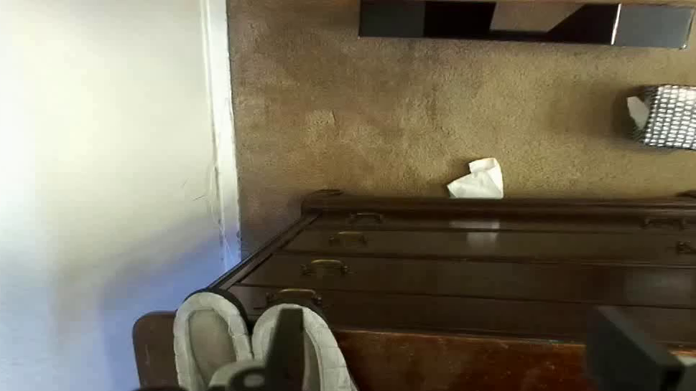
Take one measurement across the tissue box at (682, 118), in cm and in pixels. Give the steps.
Physical span ~ 11.3 cm
Edge pixels: (679, 148), (686, 86)
Span in pixels = sqrt((686 - 679)**2 + (148 - 86)**2) = 62 px
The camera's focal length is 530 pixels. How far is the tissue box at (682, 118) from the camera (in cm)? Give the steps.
Distance = focal length * physical span / span in pixels = 530 * 11.3 / 62 = 96.6 cm
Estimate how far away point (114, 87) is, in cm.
91.9
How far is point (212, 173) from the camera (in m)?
1.293
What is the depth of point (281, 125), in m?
1.299
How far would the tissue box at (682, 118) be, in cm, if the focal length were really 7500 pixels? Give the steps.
Distance = focal length * physical span / span in pixels = 7500 * 11.3 / 62 = 1366.9 cm
